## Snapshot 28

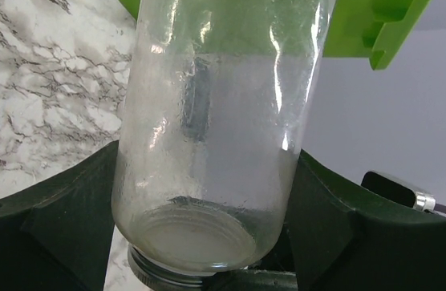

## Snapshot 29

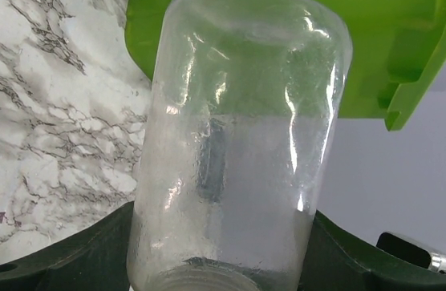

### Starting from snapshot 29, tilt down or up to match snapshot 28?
down

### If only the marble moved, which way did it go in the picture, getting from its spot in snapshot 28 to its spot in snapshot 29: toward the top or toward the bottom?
toward the bottom

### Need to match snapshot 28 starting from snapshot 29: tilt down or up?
down

